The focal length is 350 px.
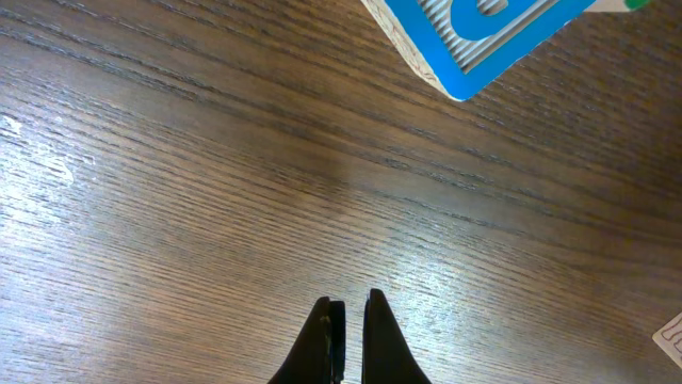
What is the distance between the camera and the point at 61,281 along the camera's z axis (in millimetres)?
117

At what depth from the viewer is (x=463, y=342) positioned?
14.0cm

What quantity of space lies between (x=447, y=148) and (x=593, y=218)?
0.059 metres

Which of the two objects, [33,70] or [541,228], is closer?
[33,70]

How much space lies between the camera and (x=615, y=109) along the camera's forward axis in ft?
0.317

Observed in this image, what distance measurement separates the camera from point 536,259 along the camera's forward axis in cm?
12.1

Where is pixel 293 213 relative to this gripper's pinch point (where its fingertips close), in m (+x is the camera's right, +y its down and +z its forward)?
(-0.014, -0.027, 0.013)

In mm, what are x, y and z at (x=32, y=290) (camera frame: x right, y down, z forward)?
(-107, 34, 118)

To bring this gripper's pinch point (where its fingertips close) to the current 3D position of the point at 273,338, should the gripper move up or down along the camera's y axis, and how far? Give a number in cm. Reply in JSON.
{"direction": "down", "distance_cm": 2.3}

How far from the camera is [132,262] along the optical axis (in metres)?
0.115

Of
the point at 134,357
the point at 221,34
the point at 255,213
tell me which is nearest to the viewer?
the point at 221,34

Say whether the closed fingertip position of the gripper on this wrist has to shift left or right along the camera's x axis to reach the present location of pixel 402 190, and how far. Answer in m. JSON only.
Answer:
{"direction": "right", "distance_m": 0.019}

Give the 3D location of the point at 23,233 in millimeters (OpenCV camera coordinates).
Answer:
(-100, 13, 107)

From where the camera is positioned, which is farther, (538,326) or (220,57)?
(538,326)

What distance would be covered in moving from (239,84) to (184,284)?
7.3cm

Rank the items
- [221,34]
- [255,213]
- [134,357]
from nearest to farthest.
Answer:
[221,34]
[255,213]
[134,357]

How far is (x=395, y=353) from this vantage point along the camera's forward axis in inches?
2.53

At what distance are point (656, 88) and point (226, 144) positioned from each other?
12.0 centimetres

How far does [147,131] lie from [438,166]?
8.3 centimetres

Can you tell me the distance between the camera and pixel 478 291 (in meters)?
0.127

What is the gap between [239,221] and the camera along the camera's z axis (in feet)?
0.357

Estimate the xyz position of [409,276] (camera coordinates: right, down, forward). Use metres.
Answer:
(0.024, 0.030, 0.122)

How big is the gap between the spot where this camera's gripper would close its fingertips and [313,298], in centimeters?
3.2

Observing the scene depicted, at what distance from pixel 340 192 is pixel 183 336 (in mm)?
86

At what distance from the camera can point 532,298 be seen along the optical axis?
0.426 ft

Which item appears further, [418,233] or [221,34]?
[418,233]
